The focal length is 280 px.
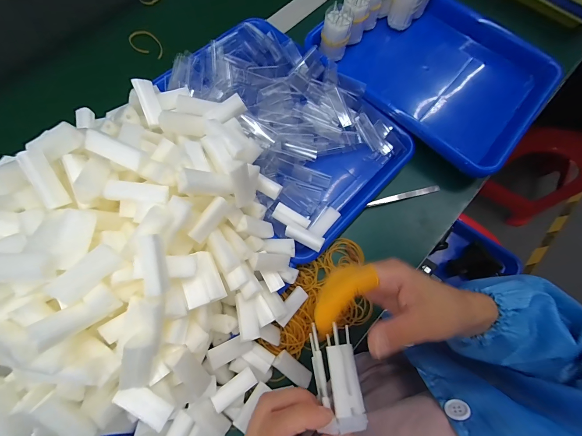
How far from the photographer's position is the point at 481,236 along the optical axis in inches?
25.04

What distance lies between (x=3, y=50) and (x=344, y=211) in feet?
6.163

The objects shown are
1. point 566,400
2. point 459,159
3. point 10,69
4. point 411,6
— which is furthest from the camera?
point 10,69

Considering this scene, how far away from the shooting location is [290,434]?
18.2 cm

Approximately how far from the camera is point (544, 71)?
1.424 ft

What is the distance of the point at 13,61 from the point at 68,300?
1.852 metres

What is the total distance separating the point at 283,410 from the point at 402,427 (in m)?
0.139

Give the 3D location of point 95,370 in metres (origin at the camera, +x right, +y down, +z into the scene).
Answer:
(-0.147, 0.114, 0.207)

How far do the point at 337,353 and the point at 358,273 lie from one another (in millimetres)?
63

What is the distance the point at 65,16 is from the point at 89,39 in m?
0.133

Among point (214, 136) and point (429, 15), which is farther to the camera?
point (429, 15)

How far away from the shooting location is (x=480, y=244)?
24.78 inches

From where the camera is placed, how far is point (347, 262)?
35.9cm

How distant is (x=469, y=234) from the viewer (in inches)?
25.30

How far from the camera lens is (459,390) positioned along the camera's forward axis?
0.265m

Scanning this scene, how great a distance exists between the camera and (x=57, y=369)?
0.620 ft

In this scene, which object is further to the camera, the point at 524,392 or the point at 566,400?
the point at 524,392

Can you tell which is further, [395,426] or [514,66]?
[514,66]

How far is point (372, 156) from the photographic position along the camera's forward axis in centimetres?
39.4

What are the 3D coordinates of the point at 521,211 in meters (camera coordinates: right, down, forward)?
(0.948, -0.028, 1.136)

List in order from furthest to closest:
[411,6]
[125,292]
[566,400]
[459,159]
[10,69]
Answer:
[10,69]
[411,6]
[459,159]
[566,400]
[125,292]

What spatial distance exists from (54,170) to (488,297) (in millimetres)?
395

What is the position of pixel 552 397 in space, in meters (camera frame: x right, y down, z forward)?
(0.237, 0.162, 0.250)
